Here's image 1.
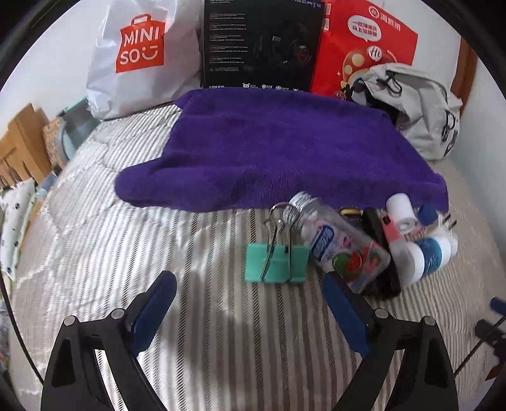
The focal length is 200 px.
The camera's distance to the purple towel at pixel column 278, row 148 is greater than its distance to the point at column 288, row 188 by 2.5 inches.
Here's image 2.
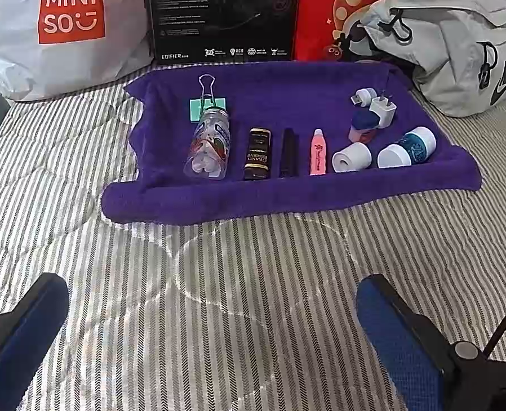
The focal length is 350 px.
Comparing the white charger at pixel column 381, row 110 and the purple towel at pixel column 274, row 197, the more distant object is the white charger.
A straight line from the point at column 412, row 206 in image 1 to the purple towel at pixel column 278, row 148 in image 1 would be 7.0 inches long.
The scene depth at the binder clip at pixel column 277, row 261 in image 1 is 4.8 inches.
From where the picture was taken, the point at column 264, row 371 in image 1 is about 3.6 inches away.
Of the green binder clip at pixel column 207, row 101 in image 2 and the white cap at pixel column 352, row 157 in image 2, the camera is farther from the green binder clip.
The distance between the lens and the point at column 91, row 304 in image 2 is 9.8 inches.
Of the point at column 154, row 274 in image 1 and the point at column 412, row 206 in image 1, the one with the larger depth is the point at column 412, row 206 in image 1.
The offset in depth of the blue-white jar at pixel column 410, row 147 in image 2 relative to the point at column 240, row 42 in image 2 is -5.3 inches.
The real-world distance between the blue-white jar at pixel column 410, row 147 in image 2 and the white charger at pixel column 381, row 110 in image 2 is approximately 3.0 inches.
